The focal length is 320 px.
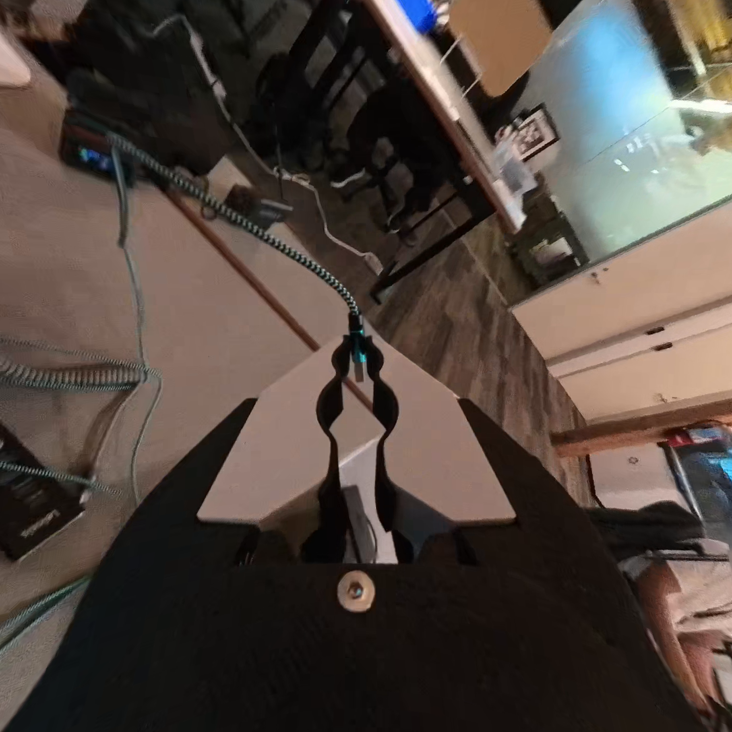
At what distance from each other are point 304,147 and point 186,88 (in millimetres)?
1698

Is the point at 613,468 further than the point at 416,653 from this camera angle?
Yes

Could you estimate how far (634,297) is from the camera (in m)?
3.505

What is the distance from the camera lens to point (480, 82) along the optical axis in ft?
4.290

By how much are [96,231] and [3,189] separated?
8.0 centimetres

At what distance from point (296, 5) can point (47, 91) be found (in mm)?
3767

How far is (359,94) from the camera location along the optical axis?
3108 mm

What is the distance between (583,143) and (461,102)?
82.55 inches

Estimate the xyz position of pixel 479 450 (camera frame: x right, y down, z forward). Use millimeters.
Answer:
(27, 21, 80)

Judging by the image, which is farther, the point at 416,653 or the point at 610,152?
the point at 610,152

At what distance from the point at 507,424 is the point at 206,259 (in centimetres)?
276.2

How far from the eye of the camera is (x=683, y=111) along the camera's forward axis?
8.714ft

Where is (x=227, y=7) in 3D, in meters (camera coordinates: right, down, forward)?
(-0.848, -2.178, 1.957)

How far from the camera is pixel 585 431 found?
10.558 feet

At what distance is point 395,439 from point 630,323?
4.650 meters

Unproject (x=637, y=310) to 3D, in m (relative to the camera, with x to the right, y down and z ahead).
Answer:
(2.908, -0.591, 3.571)

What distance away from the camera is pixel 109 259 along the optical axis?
38.4cm

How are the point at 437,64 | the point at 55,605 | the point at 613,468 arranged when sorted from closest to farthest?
the point at 55,605
the point at 437,64
the point at 613,468

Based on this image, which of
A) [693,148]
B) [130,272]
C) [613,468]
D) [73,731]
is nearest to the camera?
[73,731]

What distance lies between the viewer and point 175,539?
60 mm

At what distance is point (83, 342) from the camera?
0.336 metres

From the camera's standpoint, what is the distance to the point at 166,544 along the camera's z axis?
5.9cm

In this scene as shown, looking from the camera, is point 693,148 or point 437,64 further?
point 693,148
